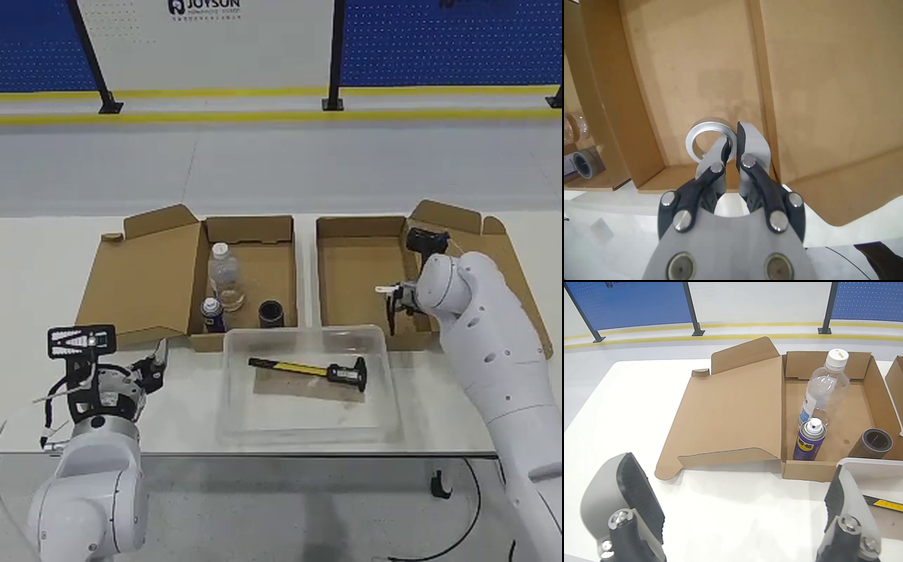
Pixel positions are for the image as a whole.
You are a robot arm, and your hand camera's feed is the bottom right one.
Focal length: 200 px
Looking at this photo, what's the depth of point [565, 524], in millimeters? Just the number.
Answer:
364
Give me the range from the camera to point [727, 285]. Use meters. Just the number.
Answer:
2.184
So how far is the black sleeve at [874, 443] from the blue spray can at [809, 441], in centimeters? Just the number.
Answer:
12.9
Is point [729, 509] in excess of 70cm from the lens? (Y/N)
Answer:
N
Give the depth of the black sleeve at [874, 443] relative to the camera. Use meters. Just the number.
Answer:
0.344
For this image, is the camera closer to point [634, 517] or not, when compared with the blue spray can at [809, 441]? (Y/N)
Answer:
Y
